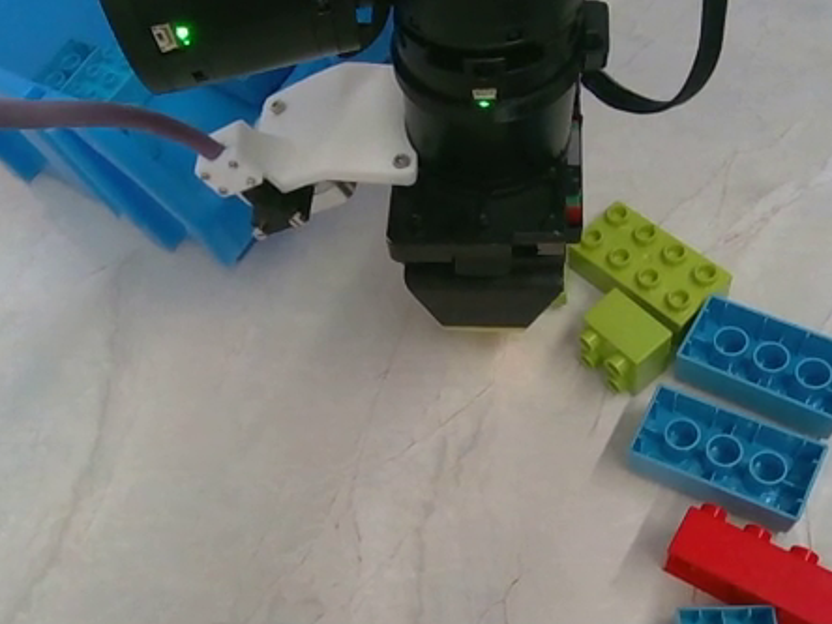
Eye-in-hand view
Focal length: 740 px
If the frame stays fixed, which way must the picture move to put the small green brick at (626, 341) in the centre, left or right? left
If only the left half of the picture were kept, would the small green brick at (626, 341) be cropped out? yes
